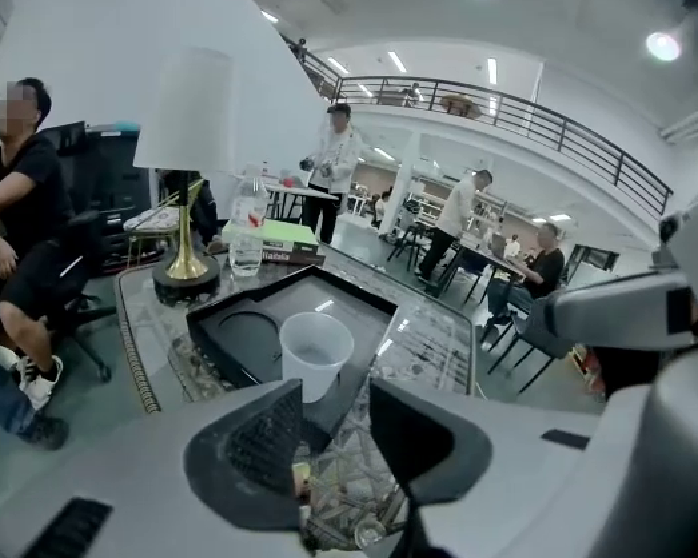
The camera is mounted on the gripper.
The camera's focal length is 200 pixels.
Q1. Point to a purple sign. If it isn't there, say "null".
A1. null

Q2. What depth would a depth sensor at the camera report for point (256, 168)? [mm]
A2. 318

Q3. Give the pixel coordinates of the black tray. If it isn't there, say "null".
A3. (234, 337)

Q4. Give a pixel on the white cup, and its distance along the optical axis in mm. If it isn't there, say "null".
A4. (314, 350), 201 mm

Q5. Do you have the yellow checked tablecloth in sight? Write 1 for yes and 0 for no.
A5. 0

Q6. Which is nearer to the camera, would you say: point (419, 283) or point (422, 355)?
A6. point (422, 355)

